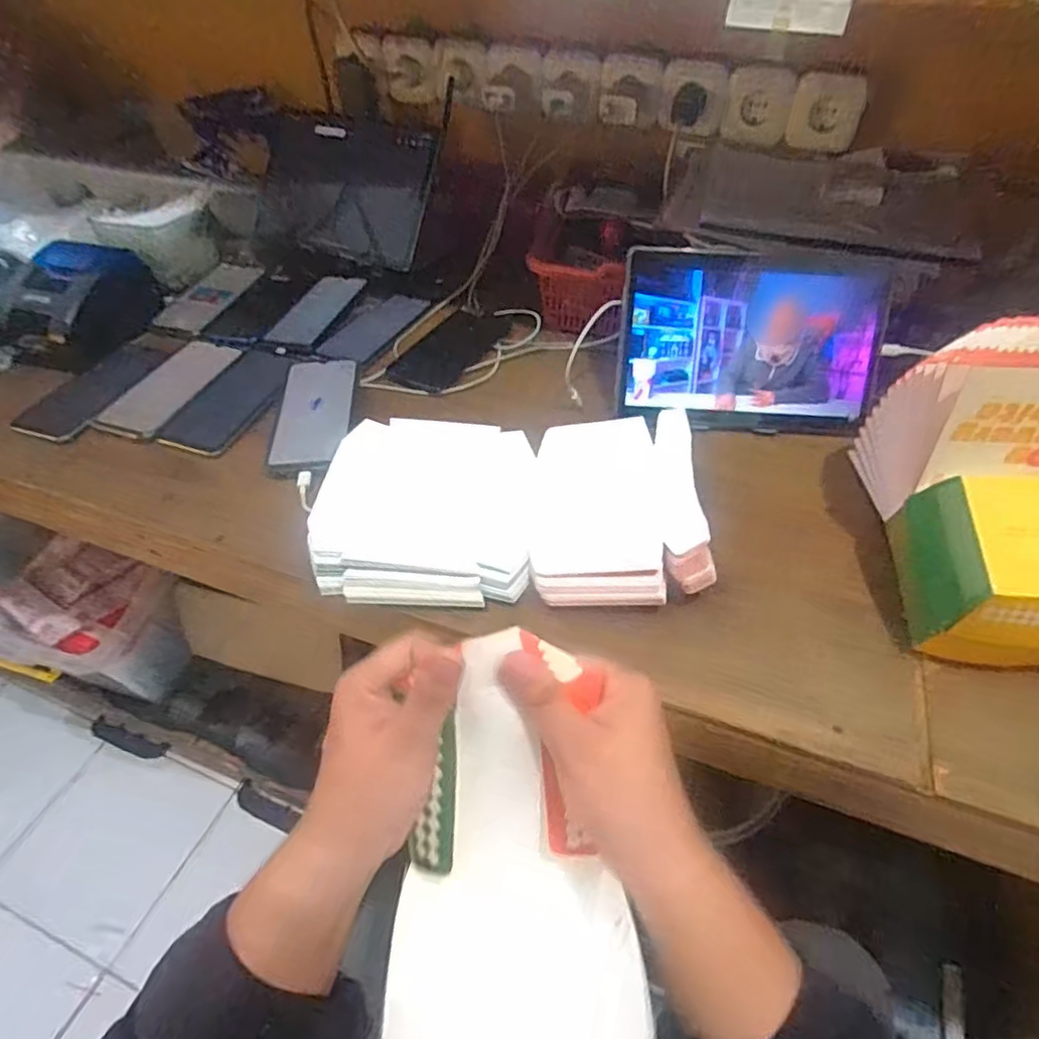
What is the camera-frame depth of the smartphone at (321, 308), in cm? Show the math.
Opposite edges: (264, 341), (366, 281)
Actual span across the view: about 14.9 cm
Apparent span = sqrt((366 - 264)^2 + (341 - 281)^2) = 118 px
Focal length: about 630 px
Distance from the camera = focal length * actual span / apparent span = 630 * 14.9 / 118 = 79.6 cm
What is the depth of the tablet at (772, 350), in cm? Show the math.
Opposite edges: (618, 343), (882, 343)
Actual span across the view: about 26.4 cm
Apparent span = 882 - 618 = 264 px
Distance from the camera = focal length * actual span / apparent span = 630 * 26.4 / 264 = 63.0 cm
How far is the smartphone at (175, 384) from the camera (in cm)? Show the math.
Opposite edges: (116, 435), (225, 346)
Actual span across the view: about 15.5 cm
Apparent span = sqrt((225 - 116)^2 + (435 - 346)^2) = 141 px
Distance from the camera = focal length * actual span / apparent span = 630 * 15.5 / 141 = 69.3 cm
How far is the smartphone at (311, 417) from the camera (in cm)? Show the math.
Opposite edges: (328, 361), (301, 470)
Actual span across the view: about 11.6 cm
Apparent span = sqrt((328 - 301)^2 + (470 - 361)^2) = 112 px
Distance from the camera = focal length * actual span / apparent span = 630 * 11.6 / 112 = 65.2 cm
